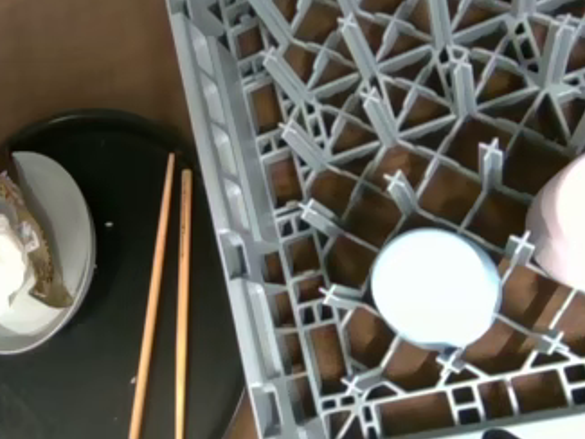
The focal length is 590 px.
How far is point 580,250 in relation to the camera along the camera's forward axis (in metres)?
0.30

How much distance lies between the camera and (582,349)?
0.38m

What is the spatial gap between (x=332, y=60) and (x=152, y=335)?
26.1 centimetres

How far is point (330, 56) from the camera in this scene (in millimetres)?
451

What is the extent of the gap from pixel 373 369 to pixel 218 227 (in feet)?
0.46

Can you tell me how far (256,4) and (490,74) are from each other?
0.17 metres

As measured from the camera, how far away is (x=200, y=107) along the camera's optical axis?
384mm

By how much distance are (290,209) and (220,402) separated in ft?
0.52

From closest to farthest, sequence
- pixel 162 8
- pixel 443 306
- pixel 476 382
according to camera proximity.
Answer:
pixel 443 306 < pixel 476 382 < pixel 162 8

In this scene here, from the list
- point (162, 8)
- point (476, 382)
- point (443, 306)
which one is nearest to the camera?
point (443, 306)

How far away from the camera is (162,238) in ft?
1.57

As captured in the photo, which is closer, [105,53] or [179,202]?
[179,202]

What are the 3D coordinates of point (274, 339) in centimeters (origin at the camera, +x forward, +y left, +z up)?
(37.3, 1.2, -7.7)

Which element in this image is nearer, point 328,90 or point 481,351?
point 481,351

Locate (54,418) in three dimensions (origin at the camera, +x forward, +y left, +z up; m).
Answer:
(0.491, 0.211, -0.176)

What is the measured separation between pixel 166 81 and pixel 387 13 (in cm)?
19.7

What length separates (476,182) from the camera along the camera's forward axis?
41.0cm

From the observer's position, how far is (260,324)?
1.190 ft

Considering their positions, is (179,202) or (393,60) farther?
(179,202)

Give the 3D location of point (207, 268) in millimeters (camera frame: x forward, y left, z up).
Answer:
(468, 69, -40)

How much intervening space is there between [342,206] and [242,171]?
80 mm

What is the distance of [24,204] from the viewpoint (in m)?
0.51

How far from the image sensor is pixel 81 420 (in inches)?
18.99
